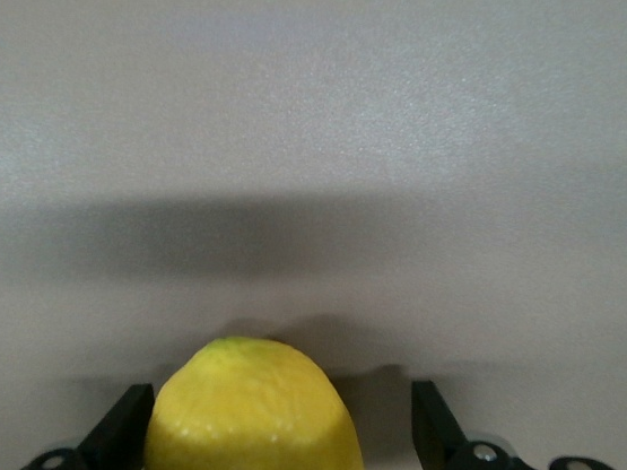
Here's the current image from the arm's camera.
Prompt: What's the range from the camera to the point at (530, 469) (mm)? No need to be exact.
Response: 107

Prompt: Which is farther out, the point at (233, 211) or the lemon located at (249, 425)?
Response: point at (233, 211)

Prompt: The point at (440, 227) is how far from the camera (mm)? No need to be exact.
Response: 153

Prompt: In this picture, how far from the camera is the point at (409, 328) (mm)? No need to be exact.
Response: 159

Prompt: What's the range from the camera to the point at (87, 37) (mm)? No need to be exact.
Response: 147

Prompt: Let me check the distance from the lemon located at (249, 425) to the point at (530, 469). Answer in mm. No need to be exact.
Response: 71

Prompt: Give me the depth of the point at (104, 408). Answer in mm. No need to be exact.
Response: 168

